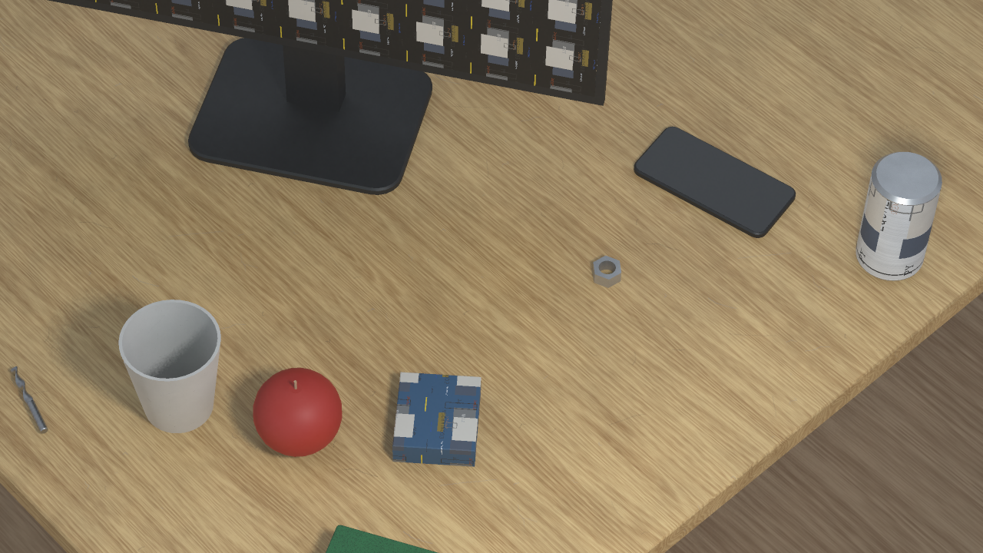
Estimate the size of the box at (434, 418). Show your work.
Real span ≈ 7.5 cm
Opposite edges: (396, 416), (478, 421)
Apparent span = √((478 - 396)² + (421 - 416)²) = 82 px
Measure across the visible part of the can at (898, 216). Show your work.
Real span ≈ 6.4 cm
Opposite edges: (864, 209), (932, 223)
Apparent span = √((932 - 864)² + (223 - 209)²) = 69 px
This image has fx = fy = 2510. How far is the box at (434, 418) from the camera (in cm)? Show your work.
Depth = focal length · real span / apparent span = 2510 · 7.5 / 82 = 229.6 cm
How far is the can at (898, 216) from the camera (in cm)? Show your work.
Depth = focal length · real span / apparent span = 2510 · 6.4 / 69 = 232.8 cm
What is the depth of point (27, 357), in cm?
235.4
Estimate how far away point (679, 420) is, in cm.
232.2
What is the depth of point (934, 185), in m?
2.343
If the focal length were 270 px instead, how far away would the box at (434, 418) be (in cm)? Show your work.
Depth = focal length · real span / apparent span = 270 · 7.5 / 82 = 24.7 cm
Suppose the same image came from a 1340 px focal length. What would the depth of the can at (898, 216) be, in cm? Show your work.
Depth = focal length · real span / apparent span = 1340 · 6.4 / 69 = 124.3 cm
